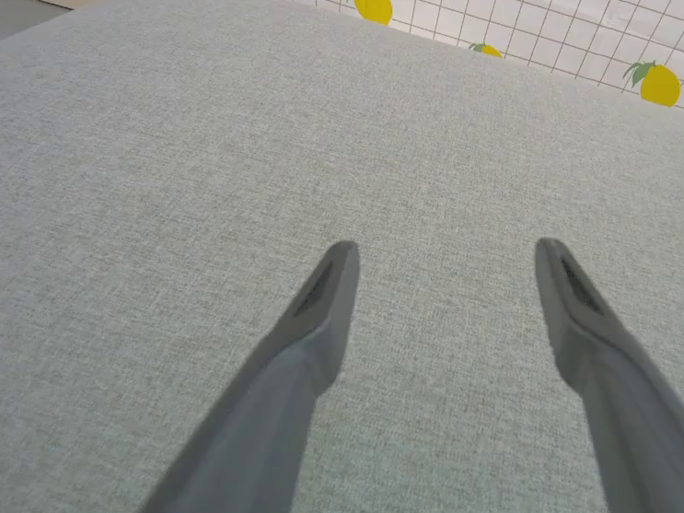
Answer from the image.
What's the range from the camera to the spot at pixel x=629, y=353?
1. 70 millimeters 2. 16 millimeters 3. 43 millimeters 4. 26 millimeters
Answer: 1. 70 millimeters
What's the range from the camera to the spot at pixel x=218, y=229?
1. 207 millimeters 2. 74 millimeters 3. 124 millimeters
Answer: 1. 207 millimeters
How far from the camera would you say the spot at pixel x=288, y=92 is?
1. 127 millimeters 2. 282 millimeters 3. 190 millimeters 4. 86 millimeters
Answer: 2. 282 millimeters
